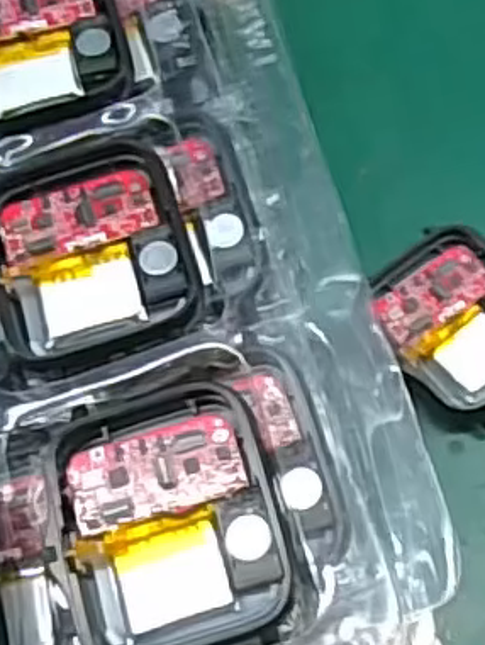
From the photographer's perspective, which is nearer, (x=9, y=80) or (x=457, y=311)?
(x=9, y=80)

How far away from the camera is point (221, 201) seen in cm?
19.1

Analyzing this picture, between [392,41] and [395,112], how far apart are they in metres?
0.03

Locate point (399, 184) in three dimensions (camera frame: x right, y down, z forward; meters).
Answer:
(0.042, -0.037, 0.255)

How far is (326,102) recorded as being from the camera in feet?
0.89

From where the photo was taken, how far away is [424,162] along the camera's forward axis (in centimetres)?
25.6

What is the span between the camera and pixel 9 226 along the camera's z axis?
186 mm

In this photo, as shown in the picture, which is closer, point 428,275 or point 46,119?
point 46,119

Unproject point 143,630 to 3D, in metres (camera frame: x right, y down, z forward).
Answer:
(-0.016, 0.051, 0.154)

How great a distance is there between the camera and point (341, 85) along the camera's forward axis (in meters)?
0.27

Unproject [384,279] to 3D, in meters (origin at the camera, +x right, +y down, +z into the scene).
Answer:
(0.035, -0.011, 0.236)

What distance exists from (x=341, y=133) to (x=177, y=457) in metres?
0.13

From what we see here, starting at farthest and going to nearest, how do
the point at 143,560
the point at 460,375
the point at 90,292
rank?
1. the point at 460,375
2. the point at 90,292
3. the point at 143,560

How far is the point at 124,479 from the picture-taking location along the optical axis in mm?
163

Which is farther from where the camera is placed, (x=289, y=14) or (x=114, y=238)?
(x=289, y=14)

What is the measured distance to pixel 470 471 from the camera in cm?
22.1

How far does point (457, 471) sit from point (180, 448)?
0.281ft

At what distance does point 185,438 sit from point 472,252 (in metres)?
0.11

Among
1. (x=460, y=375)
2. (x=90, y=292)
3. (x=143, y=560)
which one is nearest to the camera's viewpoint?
(x=143, y=560)

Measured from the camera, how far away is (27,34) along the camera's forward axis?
0.21 m

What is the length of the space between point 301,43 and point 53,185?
11.9 cm

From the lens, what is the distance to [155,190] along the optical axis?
7.32 inches
